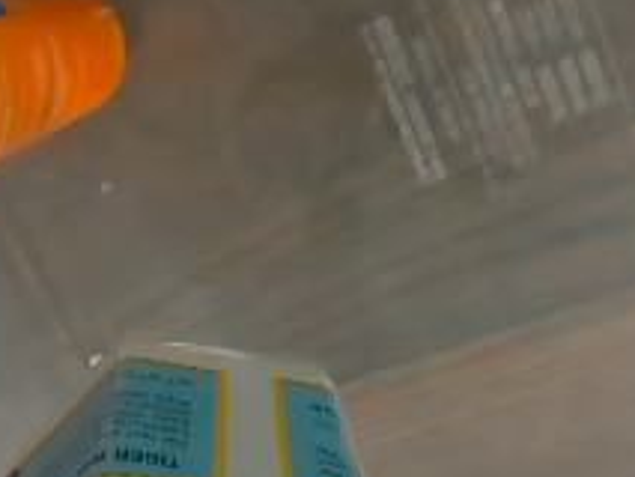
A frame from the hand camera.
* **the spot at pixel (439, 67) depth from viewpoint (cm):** 19.5
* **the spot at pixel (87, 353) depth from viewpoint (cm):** 21.7
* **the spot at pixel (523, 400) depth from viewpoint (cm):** 21.6
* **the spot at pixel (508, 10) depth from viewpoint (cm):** 19.1
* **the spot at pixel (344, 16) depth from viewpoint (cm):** 19.3
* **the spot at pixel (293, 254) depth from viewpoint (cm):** 20.8
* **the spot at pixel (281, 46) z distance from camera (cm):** 19.5
